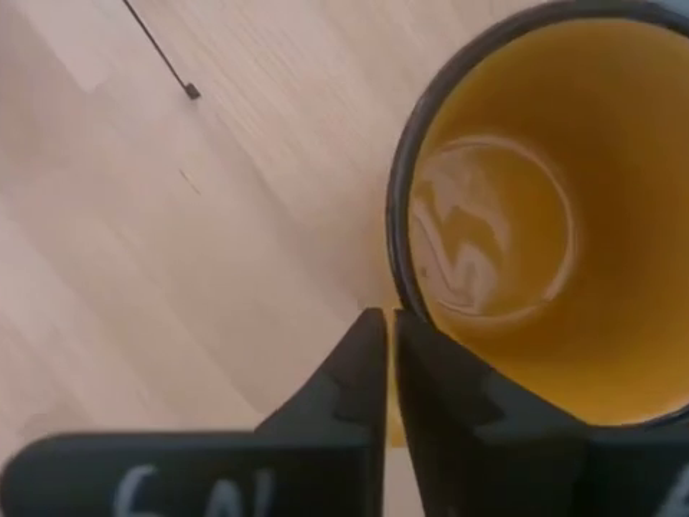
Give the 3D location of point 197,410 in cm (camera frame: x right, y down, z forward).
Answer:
(-10.7, 11.0, 33.6)

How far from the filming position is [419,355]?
0.084 m

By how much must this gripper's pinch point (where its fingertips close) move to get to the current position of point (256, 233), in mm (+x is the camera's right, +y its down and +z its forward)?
(-76, -37, 231)

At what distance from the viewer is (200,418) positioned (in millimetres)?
336

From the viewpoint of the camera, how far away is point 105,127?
33.0 centimetres

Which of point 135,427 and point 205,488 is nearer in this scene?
point 205,488

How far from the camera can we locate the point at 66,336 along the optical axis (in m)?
0.327

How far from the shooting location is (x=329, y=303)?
34.5cm

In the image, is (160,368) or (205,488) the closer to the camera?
(205,488)

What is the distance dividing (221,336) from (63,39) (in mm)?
241

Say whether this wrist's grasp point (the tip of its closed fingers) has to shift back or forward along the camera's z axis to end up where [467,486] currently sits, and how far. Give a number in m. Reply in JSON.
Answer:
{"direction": "back", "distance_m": 0.046}

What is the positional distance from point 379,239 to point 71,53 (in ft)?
0.849

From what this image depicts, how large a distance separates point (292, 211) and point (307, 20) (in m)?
0.143

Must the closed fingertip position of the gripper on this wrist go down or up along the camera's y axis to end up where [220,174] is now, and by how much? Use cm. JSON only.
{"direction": "up", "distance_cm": 8.0}

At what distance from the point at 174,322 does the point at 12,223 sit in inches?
5.22

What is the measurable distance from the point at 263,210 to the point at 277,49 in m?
0.120

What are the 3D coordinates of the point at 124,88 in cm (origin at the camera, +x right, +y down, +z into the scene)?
(-15.9, -12.3, 33.1)

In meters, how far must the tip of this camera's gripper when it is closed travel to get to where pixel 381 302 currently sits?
0.241

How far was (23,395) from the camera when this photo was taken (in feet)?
1.064

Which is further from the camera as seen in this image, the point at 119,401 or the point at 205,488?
the point at 119,401

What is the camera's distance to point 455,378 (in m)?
0.074

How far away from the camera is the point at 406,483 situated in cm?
35.2

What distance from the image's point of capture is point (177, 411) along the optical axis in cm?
33.4

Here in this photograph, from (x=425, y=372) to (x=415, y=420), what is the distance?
1.4 centimetres

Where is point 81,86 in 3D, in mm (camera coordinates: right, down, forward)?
(-188, -123, 328)
